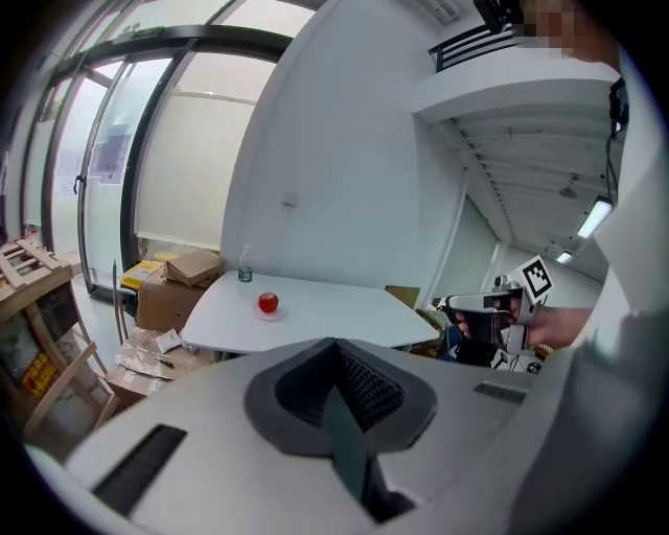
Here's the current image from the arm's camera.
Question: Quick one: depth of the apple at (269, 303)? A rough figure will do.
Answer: 0.56 meters

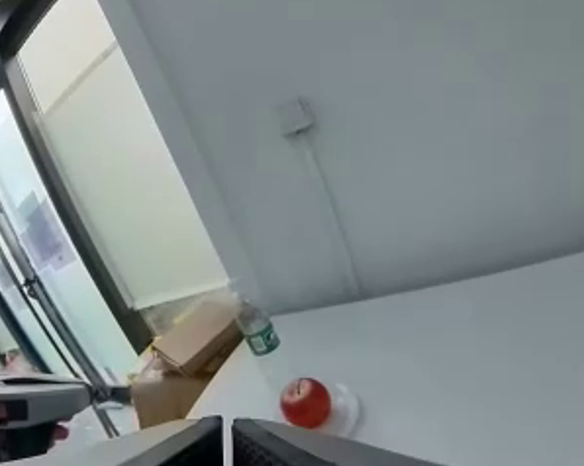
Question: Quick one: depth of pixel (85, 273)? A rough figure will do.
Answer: 1.36 meters

